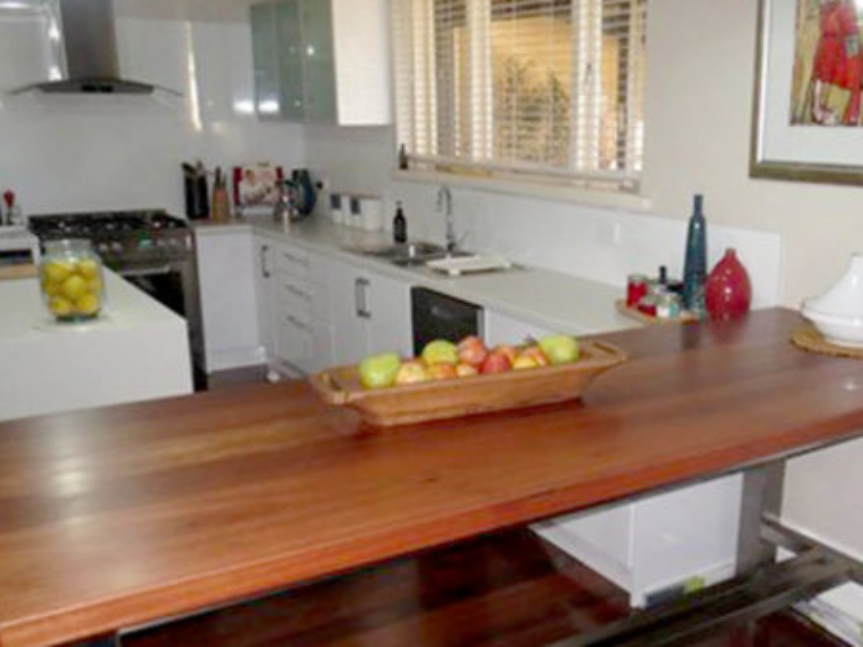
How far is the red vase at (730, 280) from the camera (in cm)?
278.1
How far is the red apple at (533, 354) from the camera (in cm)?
187.6
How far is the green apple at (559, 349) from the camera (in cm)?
187.1
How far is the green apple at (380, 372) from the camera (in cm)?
170.7
